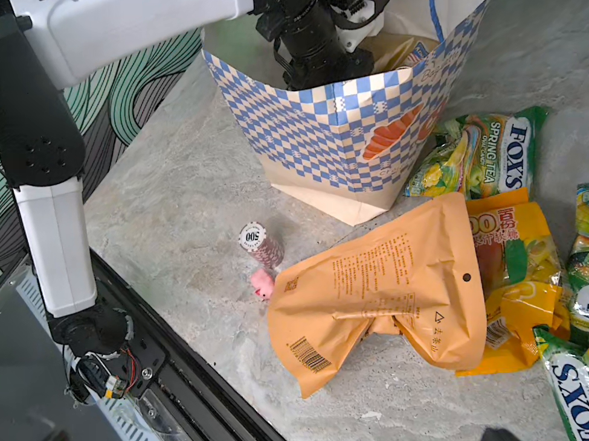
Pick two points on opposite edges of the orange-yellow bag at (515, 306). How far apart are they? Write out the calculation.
True size: about 18.4 cm
Edges: (512, 371), (522, 188)
Apparent size = sqrt((522 - 512)^2 + (371 - 188)^2) = 183 px
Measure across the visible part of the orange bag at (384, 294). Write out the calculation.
True size: about 23.3 cm
Edges: (269, 315), (479, 277)
Apparent size = sqrt((479 - 269)^2 + (315 - 277)^2) = 213 px
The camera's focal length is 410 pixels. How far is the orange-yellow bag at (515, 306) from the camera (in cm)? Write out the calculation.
Distance = focal length * true size / apparent size = 410 * 18.4 / 183 = 41.2 cm
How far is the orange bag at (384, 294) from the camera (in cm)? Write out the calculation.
Distance = focal length * true size / apparent size = 410 * 23.3 / 213 = 44.8 cm
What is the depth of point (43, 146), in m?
0.32
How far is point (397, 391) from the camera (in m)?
0.47
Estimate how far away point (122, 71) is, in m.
0.79
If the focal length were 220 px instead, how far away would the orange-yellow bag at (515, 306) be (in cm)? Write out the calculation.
Distance = focal length * true size / apparent size = 220 * 18.4 / 183 = 22.1 cm
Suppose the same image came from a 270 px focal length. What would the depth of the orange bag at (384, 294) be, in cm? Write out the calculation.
Distance = focal length * true size / apparent size = 270 * 23.3 / 213 = 29.5 cm
